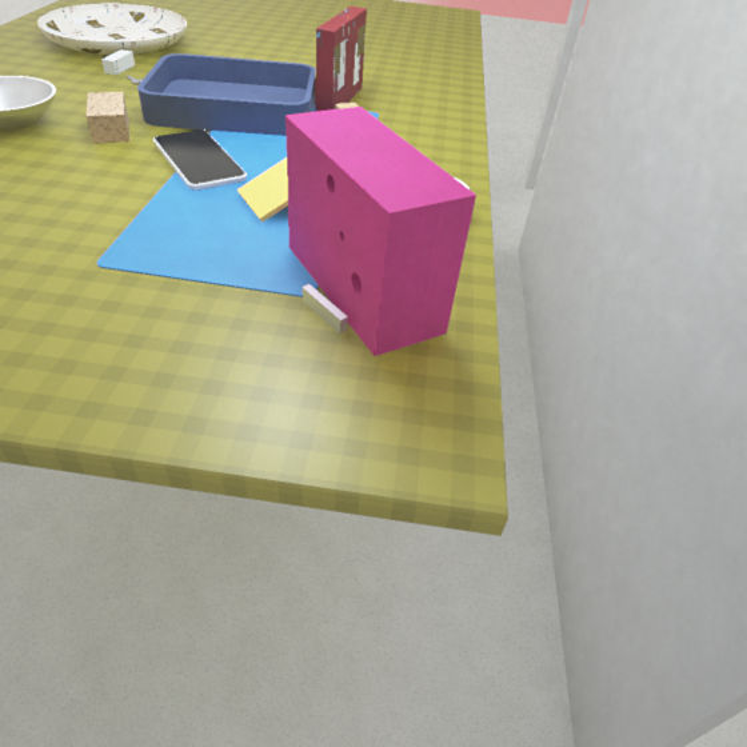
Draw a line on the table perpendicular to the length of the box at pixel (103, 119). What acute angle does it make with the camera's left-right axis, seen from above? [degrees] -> 22 degrees
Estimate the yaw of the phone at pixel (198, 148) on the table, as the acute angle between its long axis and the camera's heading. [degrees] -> 36 degrees
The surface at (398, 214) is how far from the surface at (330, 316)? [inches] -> 5.7 inches
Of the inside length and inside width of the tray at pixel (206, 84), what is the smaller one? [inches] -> 6.8 inches
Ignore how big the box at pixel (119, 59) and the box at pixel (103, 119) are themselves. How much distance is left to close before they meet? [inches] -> 7.4 inches
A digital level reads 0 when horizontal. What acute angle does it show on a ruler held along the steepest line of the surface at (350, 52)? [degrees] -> 90 degrees
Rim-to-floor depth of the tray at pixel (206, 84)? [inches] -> 1.4 inches
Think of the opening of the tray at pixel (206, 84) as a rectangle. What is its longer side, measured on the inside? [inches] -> 9.0 inches
